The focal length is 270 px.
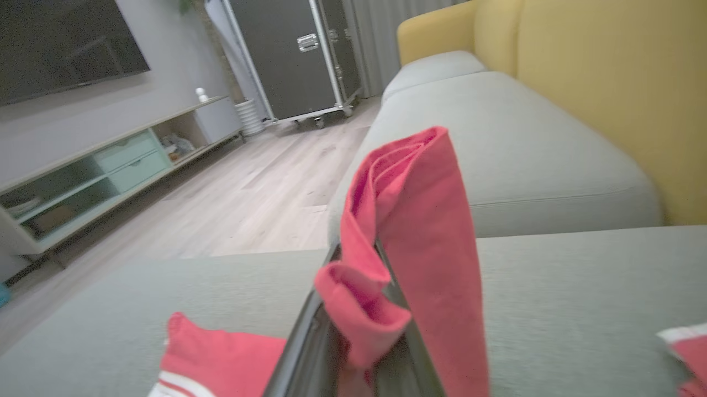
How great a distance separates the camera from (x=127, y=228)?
1690mm

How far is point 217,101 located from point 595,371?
118.04 inches

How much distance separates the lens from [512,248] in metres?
0.301

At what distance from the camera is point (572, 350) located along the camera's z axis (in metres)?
0.187

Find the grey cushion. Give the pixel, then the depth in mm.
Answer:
(552, 286), 238 mm

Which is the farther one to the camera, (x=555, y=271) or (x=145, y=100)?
(x=145, y=100)

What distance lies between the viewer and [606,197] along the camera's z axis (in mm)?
390

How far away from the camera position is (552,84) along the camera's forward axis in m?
0.802

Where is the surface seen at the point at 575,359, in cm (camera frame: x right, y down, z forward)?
(15.3, 9.6, 18.1)

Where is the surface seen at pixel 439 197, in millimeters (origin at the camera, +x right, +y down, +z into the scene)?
(38, -10, 121)

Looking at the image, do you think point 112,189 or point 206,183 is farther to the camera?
point 206,183

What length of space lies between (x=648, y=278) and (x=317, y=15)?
247.1cm

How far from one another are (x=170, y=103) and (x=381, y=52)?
2.225 m

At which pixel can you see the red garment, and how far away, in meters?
[425, 220], 0.122 meters

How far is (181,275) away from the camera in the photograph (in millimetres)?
418

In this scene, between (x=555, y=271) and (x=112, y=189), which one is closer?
(x=555, y=271)

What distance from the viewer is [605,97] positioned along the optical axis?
54.1 cm

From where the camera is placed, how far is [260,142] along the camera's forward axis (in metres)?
2.719

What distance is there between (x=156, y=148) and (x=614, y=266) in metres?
2.484
